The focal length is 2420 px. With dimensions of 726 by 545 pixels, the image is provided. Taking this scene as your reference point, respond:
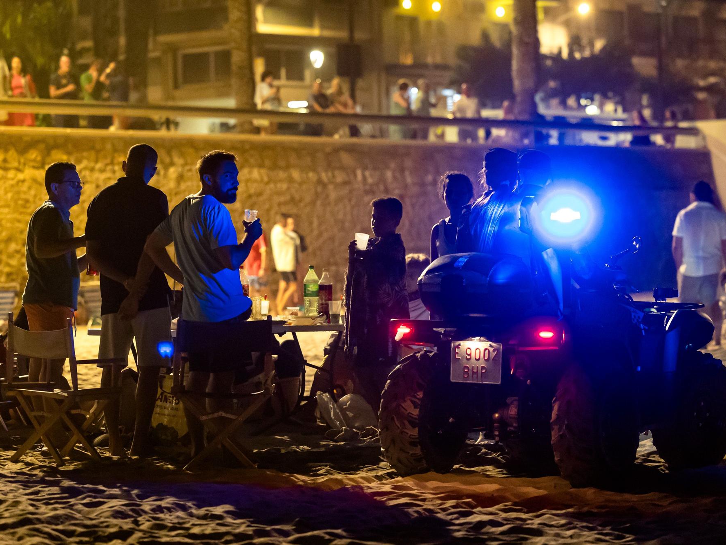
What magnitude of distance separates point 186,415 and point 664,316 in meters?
2.76

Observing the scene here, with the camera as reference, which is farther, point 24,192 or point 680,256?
point 24,192

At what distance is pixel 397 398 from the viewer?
12.9 meters

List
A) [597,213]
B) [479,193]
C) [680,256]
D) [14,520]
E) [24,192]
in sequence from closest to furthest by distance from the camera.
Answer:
[14,520], [597,213], [680,256], [24,192], [479,193]

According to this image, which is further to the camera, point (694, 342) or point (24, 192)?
point (24, 192)

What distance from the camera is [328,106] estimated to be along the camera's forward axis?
43.6m

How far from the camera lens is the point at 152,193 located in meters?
14.6

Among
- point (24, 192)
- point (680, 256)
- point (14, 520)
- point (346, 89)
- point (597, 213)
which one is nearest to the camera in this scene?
point (14, 520)

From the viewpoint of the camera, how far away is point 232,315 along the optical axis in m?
13.4

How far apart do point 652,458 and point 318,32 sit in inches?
2562

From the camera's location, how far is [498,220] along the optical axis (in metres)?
12.7

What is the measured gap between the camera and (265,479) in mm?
13041

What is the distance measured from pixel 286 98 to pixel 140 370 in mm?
63375

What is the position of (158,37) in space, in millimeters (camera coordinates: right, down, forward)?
(-6668, -7669, 79029)

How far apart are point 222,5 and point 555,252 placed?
6604 centimetres

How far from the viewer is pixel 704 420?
13.8 metres

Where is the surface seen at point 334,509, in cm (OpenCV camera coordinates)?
(-13, 113, 1152)

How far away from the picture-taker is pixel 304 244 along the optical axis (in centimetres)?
3844

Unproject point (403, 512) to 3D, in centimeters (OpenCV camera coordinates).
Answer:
(19, 113, 1135)

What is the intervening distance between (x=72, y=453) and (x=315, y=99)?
95.2 feet

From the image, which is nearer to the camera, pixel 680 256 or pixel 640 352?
pixel 640 352

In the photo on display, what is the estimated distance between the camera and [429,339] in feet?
42.2

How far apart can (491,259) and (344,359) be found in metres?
4.91
